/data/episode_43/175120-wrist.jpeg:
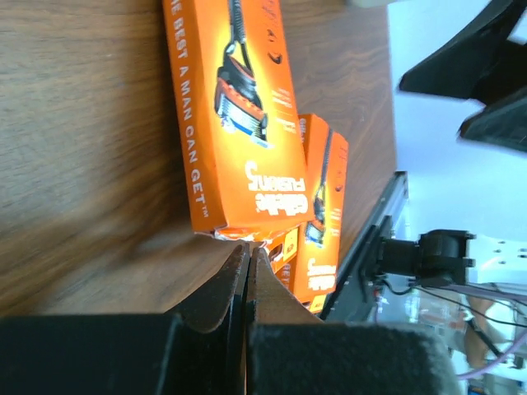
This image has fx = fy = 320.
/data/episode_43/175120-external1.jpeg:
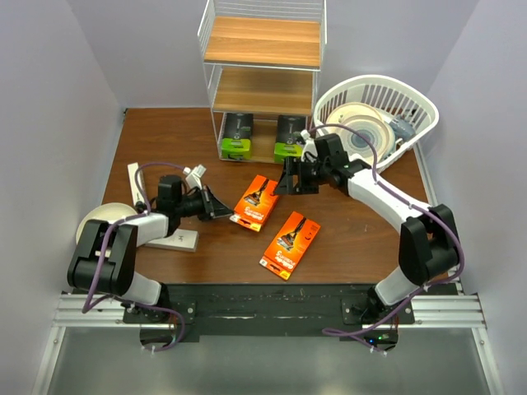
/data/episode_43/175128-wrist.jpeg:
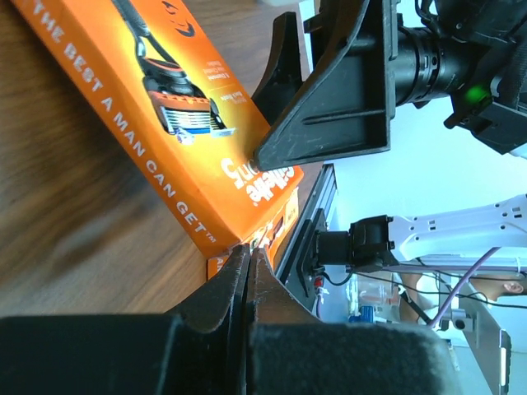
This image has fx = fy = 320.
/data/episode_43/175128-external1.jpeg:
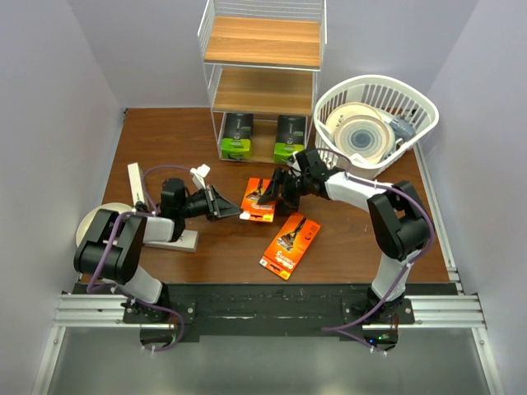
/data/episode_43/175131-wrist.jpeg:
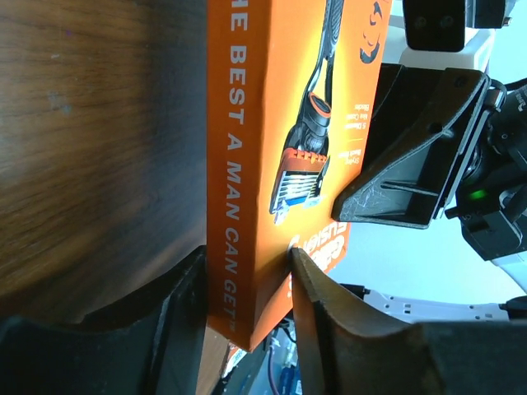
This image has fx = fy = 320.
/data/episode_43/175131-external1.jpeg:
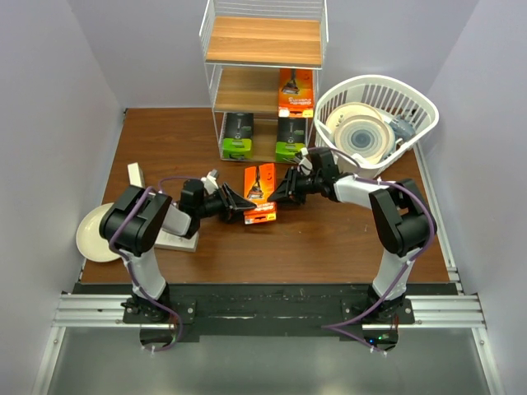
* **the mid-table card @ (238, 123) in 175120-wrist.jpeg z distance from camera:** 17.3 centimetres.
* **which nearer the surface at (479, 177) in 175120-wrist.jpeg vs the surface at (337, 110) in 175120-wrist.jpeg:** The surface at (337, 110) in 175120-wrist.jpeg.
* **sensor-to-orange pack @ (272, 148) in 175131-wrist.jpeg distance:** 10.5 centimetres.
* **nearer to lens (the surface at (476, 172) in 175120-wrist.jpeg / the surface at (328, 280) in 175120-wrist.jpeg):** The surface at (328, 280) in 175120-wrist.jpeg.
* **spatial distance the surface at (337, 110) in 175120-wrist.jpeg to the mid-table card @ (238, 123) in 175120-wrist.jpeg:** 28.3 centimetres.
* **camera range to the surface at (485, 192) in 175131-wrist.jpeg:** 28.1 centimetres.
